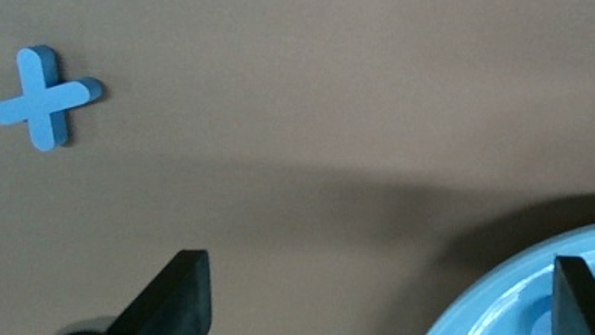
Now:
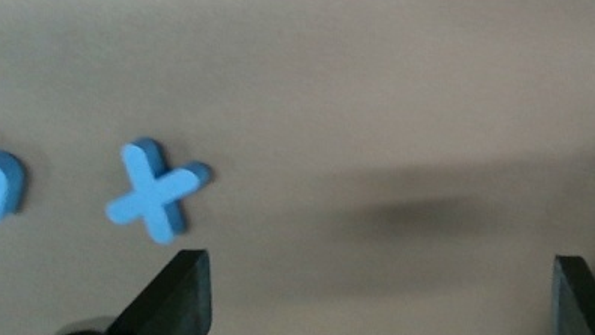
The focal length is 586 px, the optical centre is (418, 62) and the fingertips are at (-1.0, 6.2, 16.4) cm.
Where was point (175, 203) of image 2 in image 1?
[63, 113]
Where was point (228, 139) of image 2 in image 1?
[129, 64]
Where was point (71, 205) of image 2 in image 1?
out of view
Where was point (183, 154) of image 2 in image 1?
[79, 68]
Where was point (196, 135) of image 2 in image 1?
[97, 53]
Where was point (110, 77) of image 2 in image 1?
out of view
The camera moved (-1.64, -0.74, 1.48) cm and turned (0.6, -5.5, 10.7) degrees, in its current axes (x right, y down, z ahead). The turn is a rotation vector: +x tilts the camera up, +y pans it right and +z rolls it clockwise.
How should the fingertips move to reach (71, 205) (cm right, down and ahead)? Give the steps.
Same point in image 1: out of view, so can't triangulate
Depth ~ 21.8 cm
Right of the camera ~ -13.1 cm
Down from the camera ~ 5.4 cm
From the fingertips = (right, down, depth) - fingertips = (-13.1, 5.4, 21.8) - (-1.0, 6.2, 16.4) = (-12.1, -0.8, 5.4) cm
If I closed now, would that point be between the fingertips? no
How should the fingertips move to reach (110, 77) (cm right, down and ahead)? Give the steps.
Same point in image 1: out of view, so can't triangulate
Depth ~ 20.6 cm
Right of the camera = (x - centre x) * depth / focal length = (110 - 418) * 20.6 / 586 = -10.8 cm
Down from the camera = (y - centre y) * depth / focal length = (77 - 62) * 20.6 / 586 = 0.5 cm
From the fingertips = (right, down, depth) - fingertips = (-10.8, 0.5, 20.6) - (-1.0, 6.2, 16.4) = (-9.8, -5.7, 4.2) cm
If I closed now, would that point be between the fingertips? no
